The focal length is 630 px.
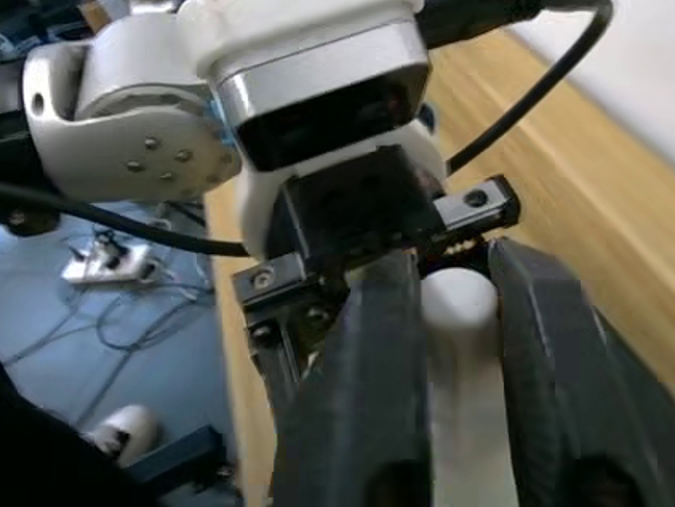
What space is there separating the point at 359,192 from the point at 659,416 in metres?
0.103

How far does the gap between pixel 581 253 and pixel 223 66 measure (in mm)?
304

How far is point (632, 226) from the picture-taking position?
36.9 centimetres

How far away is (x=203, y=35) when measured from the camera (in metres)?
0.119

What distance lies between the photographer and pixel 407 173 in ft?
0.522

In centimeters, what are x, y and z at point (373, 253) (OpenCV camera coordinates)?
(0.9, 0.0, 15.0)

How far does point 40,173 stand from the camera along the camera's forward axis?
0.765ft

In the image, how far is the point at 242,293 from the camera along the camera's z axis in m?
0.156

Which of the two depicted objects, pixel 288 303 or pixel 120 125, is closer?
pixel 288 303

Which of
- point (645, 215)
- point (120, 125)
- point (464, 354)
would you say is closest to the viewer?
point (464, 354)

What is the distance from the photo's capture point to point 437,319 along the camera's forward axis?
9.1 cm

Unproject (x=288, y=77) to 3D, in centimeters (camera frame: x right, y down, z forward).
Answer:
(-0.9, -3.4, 11.9)

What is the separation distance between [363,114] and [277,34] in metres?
0.026

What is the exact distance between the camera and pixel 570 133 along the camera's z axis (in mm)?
438

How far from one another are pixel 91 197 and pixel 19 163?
0.087 ft

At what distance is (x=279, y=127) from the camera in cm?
12.6

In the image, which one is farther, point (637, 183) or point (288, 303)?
point (637, 183)

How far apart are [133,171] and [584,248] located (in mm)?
264

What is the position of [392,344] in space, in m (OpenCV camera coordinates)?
(0.006, 0.010, 0.071)

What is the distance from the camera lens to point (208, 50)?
118 millimetres

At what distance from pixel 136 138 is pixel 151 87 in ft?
0.063

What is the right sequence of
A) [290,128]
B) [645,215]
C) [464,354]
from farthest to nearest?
[645,215], [290,128], [464,354]

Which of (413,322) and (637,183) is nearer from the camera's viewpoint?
(413,322)
